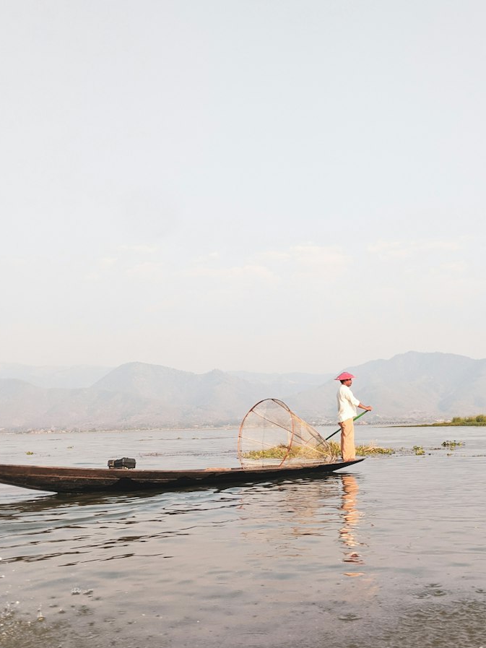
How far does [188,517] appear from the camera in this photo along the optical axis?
46.3 feet

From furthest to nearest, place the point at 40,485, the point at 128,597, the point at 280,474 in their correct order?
the point at 280,474, the point at 40,485, the point at 128,597

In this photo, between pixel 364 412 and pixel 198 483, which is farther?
pixel 364 412

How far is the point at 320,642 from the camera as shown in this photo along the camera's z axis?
5619 millimetres

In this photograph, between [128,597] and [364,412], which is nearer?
[128,597]

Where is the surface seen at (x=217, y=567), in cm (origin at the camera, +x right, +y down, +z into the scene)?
(-37, 359, 904)

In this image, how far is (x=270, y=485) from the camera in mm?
19745

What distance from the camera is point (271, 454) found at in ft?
81.3

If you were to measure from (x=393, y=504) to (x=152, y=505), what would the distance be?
20.2 feet

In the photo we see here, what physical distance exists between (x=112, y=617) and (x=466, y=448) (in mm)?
36838

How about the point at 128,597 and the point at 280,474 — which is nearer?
the point at 128,597

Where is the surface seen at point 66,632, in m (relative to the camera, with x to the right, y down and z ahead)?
(-1.79, 3.15, 6.24)

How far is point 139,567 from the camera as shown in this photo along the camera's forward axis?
9.20 meters

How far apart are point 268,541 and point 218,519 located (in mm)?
2934

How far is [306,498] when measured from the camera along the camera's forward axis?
16519mm

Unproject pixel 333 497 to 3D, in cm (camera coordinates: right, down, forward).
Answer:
(246, 473, 1684)

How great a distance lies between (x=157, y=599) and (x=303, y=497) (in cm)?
993

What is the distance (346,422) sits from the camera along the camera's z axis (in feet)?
72.5

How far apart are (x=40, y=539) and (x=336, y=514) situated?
6.28 metres

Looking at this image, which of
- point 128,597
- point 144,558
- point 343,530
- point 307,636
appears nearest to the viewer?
point 307,636

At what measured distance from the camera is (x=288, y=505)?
15383 millimetres

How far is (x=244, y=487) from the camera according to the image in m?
19.3

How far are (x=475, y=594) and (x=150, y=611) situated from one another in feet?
12.3
